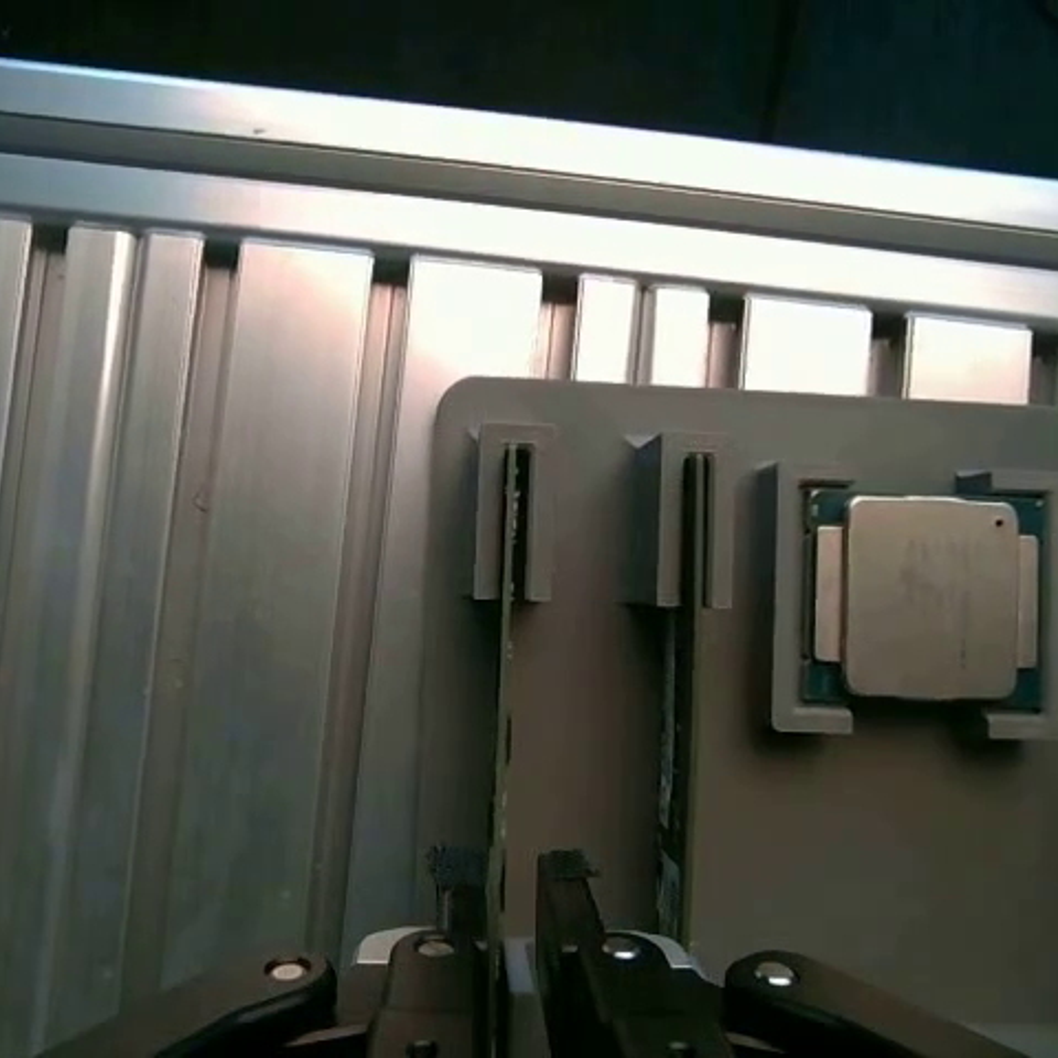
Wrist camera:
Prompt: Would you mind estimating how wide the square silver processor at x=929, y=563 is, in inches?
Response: Looks like 1.5 inches.

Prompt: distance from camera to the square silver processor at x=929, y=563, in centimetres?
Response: Estimated at 18.1 centimetres.

